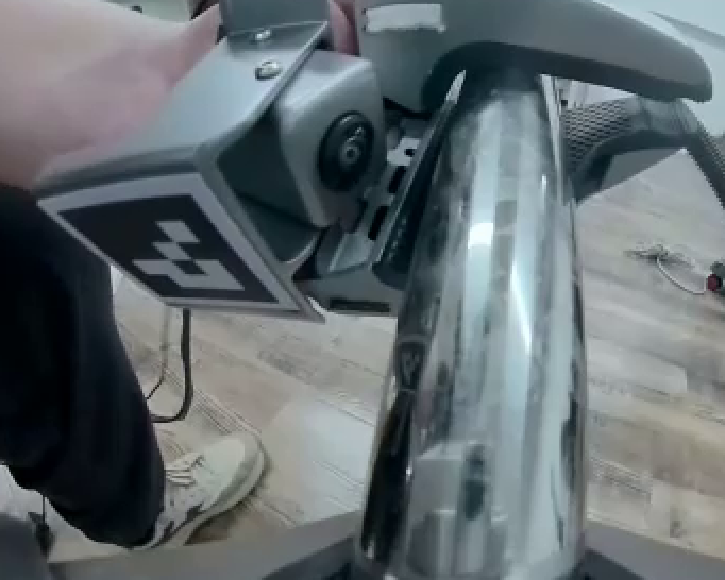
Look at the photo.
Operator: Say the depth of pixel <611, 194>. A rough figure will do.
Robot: Around 120 cm
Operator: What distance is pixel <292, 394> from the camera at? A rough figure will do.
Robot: Around 61 cm
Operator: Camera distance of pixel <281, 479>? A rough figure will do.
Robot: Around 48 cm
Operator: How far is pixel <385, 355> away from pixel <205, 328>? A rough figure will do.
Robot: Around 47 cm
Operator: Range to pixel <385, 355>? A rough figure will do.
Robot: Around 64 cm
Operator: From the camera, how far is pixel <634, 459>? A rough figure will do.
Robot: Around 35 cm
